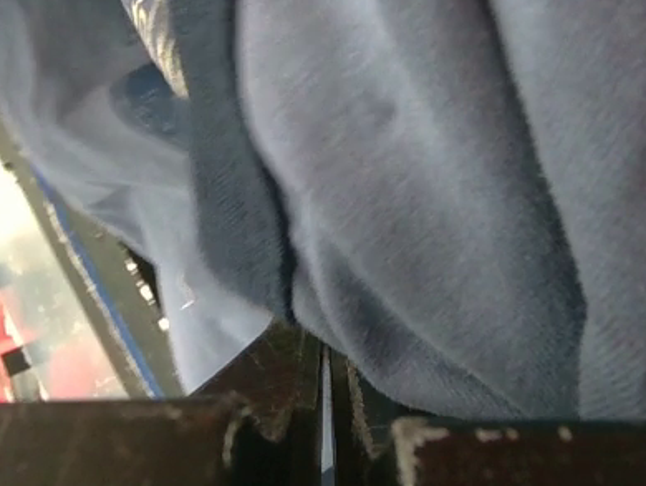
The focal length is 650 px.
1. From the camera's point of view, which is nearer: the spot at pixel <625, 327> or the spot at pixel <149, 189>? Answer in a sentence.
Measured from the camera, the closer of the spot at pixel <625, 327> and the spot at pixel <149, 189> is the spot at pixel <625, 327>.
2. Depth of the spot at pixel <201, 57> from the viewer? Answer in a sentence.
The range from the camera to the spot at pixel <201, 57> is 7.9 centimeters.
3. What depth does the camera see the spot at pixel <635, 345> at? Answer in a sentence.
From the lens, the spot at pixel <635, 345> is about 6.1 centimeters away.
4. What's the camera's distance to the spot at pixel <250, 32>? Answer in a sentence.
The depth at the spot at pixel <250, 32> is 7.4 centimeters.
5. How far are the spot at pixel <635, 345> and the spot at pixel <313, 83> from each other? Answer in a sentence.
The straight-line distance between the spot at pixel <635, 345> and the spot at pixel <313, 83> is 4.2 centimeters.
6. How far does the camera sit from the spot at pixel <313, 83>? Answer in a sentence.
The z-distance from the camera to the spot at pixel <313, 83> is 7.2 centimeters.
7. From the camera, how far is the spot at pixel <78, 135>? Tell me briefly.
The spot at pixel <78, 135> sits 17.1 centimeters from the camera.
